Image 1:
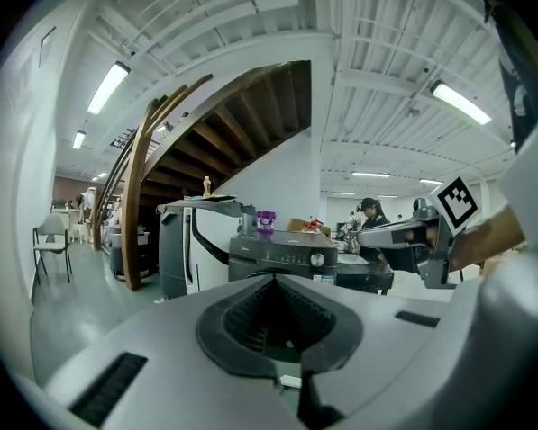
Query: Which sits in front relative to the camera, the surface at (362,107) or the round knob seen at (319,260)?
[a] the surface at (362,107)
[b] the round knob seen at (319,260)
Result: b
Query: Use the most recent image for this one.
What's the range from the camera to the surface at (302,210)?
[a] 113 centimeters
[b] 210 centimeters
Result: b
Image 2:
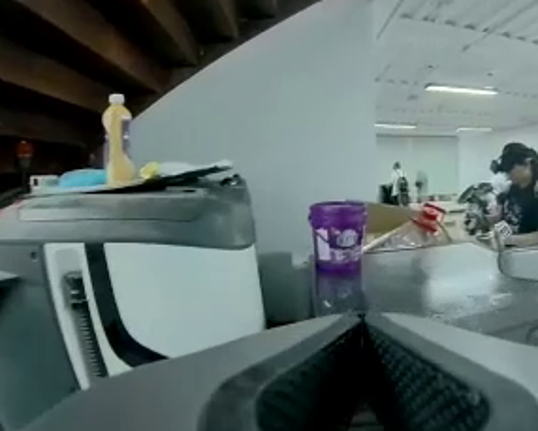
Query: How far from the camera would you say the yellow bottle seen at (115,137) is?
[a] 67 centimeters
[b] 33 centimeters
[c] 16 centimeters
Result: a
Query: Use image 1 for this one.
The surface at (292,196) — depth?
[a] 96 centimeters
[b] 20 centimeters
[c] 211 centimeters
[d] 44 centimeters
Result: c
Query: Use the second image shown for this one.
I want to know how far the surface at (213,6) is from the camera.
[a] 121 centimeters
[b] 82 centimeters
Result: a
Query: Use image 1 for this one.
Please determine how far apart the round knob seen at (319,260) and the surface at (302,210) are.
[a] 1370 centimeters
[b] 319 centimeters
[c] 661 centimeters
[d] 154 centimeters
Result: d
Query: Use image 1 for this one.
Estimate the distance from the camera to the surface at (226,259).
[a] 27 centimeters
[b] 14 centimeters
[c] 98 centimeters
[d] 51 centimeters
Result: c
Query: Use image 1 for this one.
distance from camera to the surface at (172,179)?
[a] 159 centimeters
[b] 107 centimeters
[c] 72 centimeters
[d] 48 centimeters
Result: a
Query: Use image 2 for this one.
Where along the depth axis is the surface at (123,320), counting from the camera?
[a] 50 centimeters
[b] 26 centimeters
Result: a
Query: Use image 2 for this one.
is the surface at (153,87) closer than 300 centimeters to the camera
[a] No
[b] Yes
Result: b
